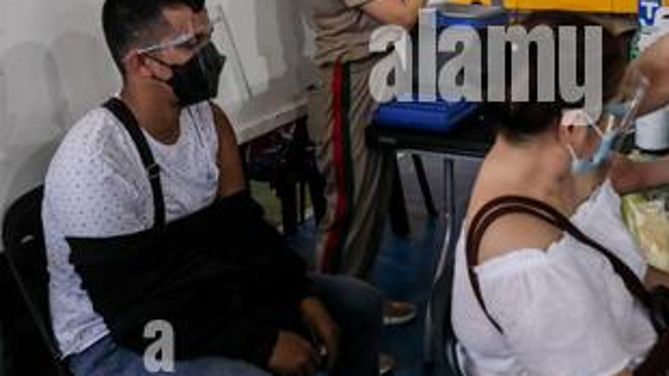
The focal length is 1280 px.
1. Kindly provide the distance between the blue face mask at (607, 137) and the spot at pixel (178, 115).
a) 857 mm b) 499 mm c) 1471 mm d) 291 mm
a
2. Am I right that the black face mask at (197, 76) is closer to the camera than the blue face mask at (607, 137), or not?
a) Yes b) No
b
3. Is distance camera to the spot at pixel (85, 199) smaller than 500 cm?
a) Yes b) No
a
